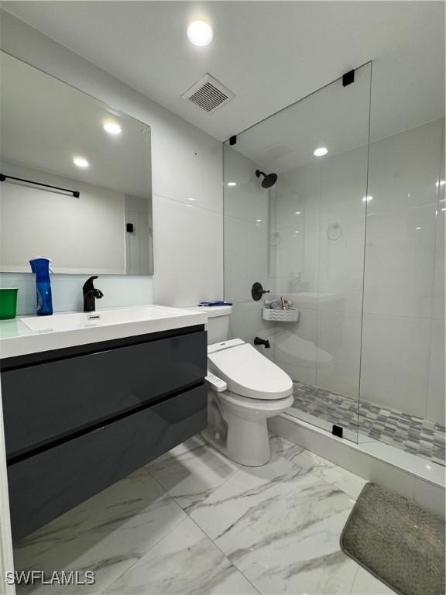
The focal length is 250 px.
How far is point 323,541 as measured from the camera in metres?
0.95

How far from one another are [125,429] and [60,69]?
155cm

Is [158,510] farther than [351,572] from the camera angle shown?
Yes

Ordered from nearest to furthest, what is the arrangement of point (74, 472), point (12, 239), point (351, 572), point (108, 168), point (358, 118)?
point (74, 472)
point (351, 572)
point (12, 239)
point (108, 168)
point (358, 118)

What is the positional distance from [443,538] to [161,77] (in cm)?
242

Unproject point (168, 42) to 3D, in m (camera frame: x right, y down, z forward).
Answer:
(-0.25, -1.15, 1.12)

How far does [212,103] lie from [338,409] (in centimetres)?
209

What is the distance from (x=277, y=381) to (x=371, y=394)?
1.07 metres

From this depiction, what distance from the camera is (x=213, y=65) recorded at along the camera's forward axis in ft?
4.03

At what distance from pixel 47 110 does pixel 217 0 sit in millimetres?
830

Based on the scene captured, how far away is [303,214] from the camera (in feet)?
6.59

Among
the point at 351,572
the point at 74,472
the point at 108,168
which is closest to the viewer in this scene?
the point at 74,472

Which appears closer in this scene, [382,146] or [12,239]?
[12,239]

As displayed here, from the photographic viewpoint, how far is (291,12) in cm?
99

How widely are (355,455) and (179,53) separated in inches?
85.0

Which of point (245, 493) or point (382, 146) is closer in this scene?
point (245, 493)

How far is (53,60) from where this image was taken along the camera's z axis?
1103 millimetres

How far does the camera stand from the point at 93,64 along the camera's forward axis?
121 centimetres

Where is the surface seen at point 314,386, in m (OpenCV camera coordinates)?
(0.71, 0.69, 1.93)

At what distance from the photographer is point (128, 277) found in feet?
4.53

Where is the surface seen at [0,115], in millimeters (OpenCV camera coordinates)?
(-887, -723, 987)

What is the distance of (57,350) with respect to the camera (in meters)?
0.69

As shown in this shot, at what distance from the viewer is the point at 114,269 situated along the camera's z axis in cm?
132
